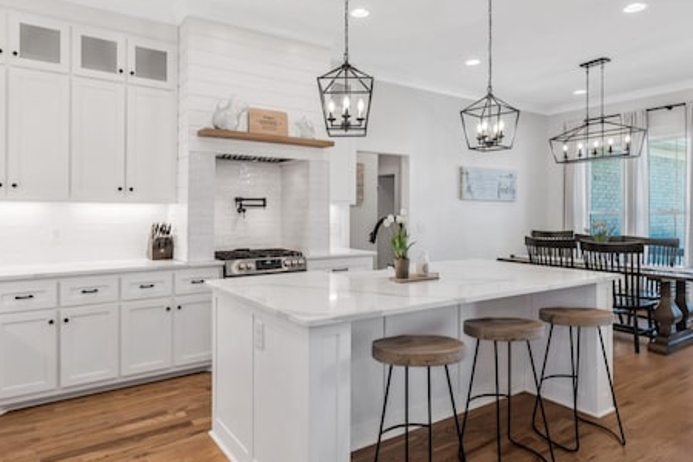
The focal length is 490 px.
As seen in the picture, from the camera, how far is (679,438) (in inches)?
114

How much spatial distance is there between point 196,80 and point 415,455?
3300 mm

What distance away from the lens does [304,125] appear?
465 cm

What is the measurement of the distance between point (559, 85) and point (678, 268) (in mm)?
2673

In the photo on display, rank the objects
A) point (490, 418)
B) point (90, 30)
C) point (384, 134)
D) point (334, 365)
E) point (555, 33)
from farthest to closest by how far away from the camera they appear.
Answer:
point (384, 134) → point (555, 33) → point (90, 30) → point (490, 418) → point (334, 365)

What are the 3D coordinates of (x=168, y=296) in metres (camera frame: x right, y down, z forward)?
(-1.39, 0.51, 3.78)

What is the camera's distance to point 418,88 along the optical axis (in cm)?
640

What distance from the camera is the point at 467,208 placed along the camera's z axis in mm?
6957

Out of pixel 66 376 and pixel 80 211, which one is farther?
pixel 80 211

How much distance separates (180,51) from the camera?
4.21 meters

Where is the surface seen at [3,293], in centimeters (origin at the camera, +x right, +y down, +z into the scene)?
(-222, 41, 309)

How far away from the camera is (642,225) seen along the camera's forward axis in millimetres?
6791

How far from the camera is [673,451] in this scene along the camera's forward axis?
2.72 meters

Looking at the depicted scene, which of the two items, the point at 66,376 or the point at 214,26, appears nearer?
the point at 66,376

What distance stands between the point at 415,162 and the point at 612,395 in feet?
12.5

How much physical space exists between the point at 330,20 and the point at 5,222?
312cm

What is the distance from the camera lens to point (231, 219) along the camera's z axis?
469 centimetres

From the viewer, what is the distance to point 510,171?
745cm

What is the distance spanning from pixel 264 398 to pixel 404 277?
102cm

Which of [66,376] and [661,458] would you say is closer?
[661,458]

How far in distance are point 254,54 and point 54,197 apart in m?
2.07

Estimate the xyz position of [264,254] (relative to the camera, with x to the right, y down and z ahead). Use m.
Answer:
(-0.73, 0.21, 4.32)

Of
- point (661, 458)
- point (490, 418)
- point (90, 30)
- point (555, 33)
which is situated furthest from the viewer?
point (555, 33)
